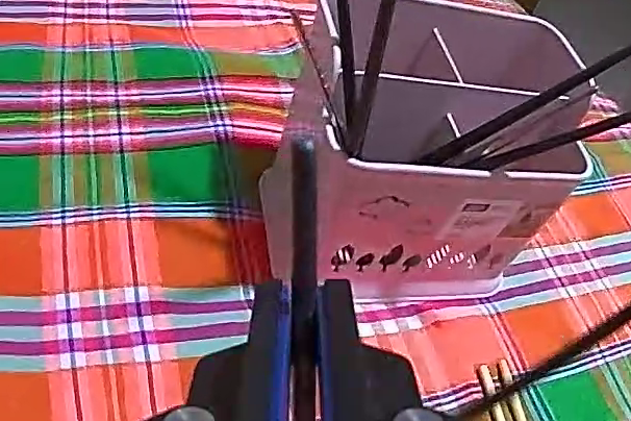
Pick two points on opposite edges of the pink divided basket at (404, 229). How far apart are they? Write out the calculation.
True span ≈ 16.9 cm
Edges: (403, 297), (457, 3)
Span in the image = √((457 − 403)² + (297 − 3)²) = 299 px
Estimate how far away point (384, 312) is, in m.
0.35
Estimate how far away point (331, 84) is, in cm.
28.7
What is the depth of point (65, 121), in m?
0.38
